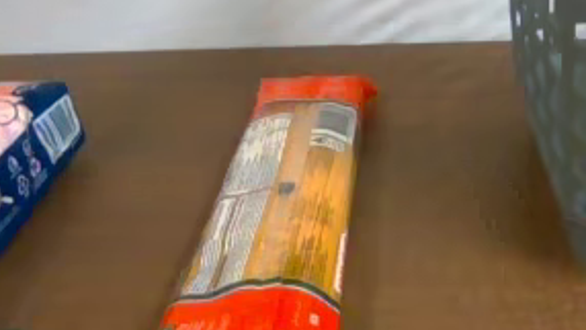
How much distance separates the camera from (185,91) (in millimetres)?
578

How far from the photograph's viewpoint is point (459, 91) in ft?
1.710

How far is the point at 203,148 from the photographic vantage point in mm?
492

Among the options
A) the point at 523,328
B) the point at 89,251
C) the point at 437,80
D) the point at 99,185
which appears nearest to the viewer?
the point at 523,328

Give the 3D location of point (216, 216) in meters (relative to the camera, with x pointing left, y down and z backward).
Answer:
(0.040, 0.027, -0.373)

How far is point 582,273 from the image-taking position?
1.104 feet

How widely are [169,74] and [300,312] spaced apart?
0.364m

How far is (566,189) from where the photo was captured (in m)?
0.324

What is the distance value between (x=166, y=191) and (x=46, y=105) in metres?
0.096

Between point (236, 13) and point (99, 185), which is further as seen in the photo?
point (236, 13)

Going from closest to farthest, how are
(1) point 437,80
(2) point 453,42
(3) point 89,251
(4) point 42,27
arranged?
(3) point 89,251 → (1) point 437,80 → (2) point 453,42 → (4) point 42,27

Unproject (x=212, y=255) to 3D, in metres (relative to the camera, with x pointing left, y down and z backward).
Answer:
(0.038, 0.044, -0.341)

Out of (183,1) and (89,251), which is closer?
(89,251)

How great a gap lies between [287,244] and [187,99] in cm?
26.3

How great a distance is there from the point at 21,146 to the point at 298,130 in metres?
0.166

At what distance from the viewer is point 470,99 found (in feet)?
1.661

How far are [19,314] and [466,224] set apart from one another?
0.245 meters

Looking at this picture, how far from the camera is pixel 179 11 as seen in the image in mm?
637

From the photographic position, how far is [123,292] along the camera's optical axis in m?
0.377

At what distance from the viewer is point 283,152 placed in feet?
1.323

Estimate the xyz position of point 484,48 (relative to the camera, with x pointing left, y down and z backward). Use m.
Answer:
(-0.174, -0.106, -0.583)

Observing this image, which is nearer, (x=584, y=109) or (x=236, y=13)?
(x=584, y=109)

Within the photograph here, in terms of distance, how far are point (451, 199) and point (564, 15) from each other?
0.167m
